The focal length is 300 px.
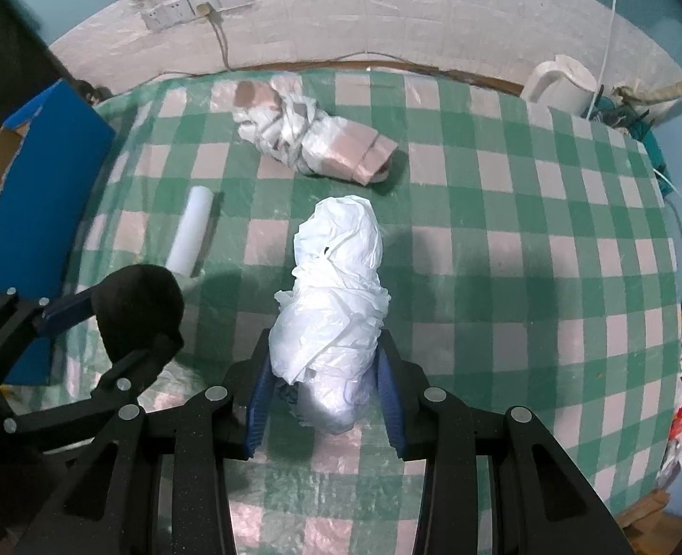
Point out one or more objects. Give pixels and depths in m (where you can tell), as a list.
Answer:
- white foam tube (192,228): 0.197 m
- green-and-pink checked tablecloth (505,250): 0.202 m
- white kettle (562,82)

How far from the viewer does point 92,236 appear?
20.8cm

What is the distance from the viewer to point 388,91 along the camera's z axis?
0.708 feet

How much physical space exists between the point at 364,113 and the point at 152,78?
100.1cm

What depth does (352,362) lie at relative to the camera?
0.094m

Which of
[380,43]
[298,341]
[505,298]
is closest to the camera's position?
[298,341]

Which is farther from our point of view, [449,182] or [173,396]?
[449,182]

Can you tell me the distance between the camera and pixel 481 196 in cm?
21.0

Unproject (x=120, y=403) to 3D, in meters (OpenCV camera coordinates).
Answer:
(-0.090, 0.054, 0.090)

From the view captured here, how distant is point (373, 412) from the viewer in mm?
180

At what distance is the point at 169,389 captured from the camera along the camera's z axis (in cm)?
18.1

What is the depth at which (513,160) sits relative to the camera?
0.210 meters

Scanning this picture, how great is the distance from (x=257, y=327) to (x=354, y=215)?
0.120m

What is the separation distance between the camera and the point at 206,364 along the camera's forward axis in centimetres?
18.9

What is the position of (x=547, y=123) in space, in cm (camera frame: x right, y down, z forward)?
(20.0, -14.3, 20.3)

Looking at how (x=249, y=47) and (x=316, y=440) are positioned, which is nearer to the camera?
(x=316, y=440)

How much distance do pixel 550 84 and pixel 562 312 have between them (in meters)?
0.578

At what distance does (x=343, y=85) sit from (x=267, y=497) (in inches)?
12.82
